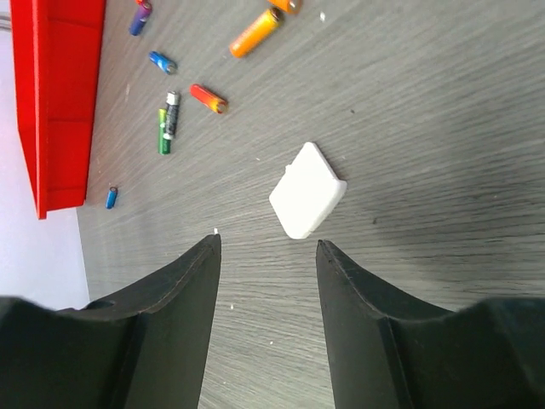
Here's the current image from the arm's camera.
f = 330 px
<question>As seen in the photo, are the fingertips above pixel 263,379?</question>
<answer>Yes.</answer>
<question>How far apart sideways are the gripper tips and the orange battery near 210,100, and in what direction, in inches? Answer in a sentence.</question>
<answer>The left-right offset of the orange battery near 210,100 with respect to the end effector is 1.7 inches left.</answer>
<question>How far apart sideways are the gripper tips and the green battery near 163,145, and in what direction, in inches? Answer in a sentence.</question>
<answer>The left-right offset of the green battery near 163,145 with respect to the end effector is 4.1 inches left.</answer>
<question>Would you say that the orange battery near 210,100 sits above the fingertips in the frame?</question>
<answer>Yes.</answer>
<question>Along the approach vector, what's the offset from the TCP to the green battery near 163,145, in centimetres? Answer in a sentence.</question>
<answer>Ignoring sideways offset, the green battery near 163,145 is ahead of the fingertips along the tool axis by 16.5 centimetres.</answer>
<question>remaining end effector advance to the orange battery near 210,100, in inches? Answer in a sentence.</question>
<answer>Only counting the approach direction, the orange battery near 210,100 is forward of the fingertip plane by 5.1 inches.</answer>
